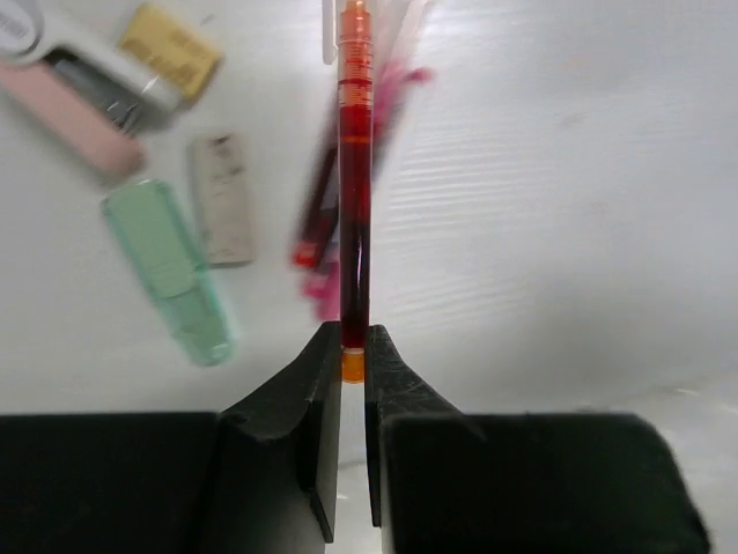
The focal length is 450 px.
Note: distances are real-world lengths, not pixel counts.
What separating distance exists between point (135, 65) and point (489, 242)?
0.561 ft

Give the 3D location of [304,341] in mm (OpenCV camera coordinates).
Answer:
(-31, 31, 220)

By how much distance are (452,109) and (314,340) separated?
14.3 cm

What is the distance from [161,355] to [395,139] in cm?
14.7

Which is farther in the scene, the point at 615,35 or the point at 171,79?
the point at 615,35

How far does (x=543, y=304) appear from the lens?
0.24 m

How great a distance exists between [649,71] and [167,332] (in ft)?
0.90

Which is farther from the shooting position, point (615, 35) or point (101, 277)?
point (615, 35)

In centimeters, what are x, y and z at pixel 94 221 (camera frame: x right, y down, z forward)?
(-11.7, -2.4, 19.2)

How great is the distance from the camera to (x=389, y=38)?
8.01 inches

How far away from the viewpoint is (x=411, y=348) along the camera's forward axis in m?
0.23

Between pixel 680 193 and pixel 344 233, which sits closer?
pixel 344 233

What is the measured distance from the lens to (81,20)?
179 mm

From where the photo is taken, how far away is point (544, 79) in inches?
8.72

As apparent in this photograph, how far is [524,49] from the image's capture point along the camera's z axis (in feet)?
0.71

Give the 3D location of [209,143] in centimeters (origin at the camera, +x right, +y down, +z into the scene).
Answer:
(-6.6, -5.5, 18.7)

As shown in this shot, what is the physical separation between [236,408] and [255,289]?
0.13m

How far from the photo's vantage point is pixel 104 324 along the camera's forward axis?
0.20 meters

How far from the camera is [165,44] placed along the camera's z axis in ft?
0.58

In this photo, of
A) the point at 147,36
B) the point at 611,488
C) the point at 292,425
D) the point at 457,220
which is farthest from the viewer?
the point at 457,220

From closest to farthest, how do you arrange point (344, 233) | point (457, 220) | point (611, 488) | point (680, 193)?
1. point (611, 488)
2. point (344, 233)
3. point (457, 220)
4. point (680, 193)

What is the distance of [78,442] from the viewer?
33 millimetres
